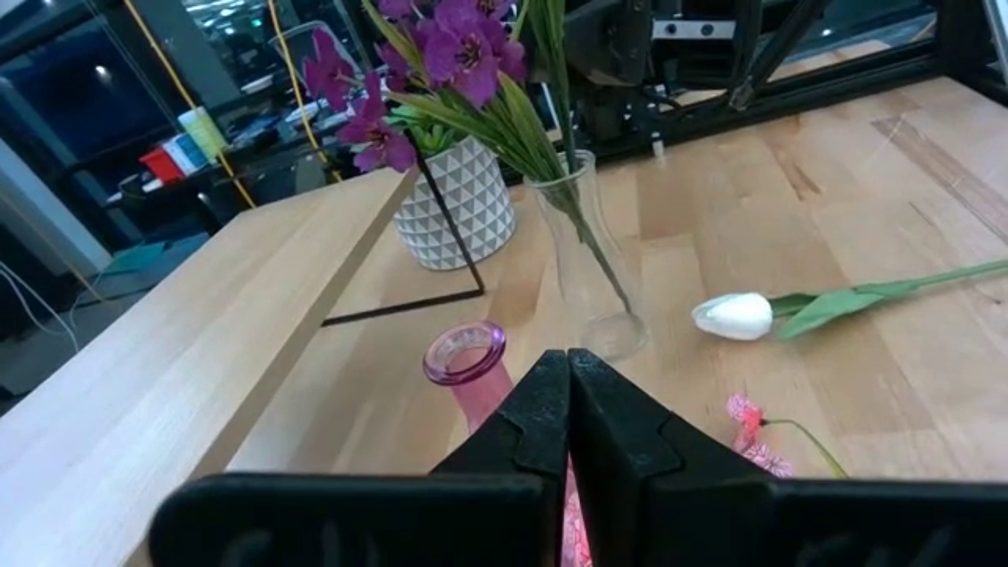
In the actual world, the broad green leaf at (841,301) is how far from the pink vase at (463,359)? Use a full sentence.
The 3D distance between the broad green leaf at (841,301) and the pink vase at (463,359) comes to 262 mm.
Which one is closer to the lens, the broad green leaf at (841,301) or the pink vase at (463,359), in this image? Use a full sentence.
In the comparison between the broad green leaf at (841,301) and the pink vase at (463,359), the closer to the camera is the pink vase.
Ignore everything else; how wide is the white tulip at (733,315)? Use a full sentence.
To fit around the white tulip at (733,315), the fingers should spread 28 mm.
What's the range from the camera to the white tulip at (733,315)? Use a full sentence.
The estimated depth of the white tulip at (733,315) from the camera is 331 mm.
